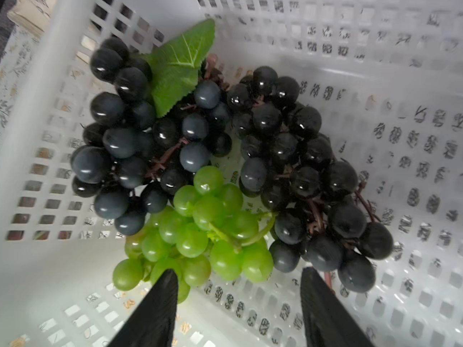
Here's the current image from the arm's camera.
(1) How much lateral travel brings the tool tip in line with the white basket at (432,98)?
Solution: right by 4.8 inches
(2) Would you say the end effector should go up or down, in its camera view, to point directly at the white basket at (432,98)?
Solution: up
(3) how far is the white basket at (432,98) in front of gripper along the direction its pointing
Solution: 3.3 inches
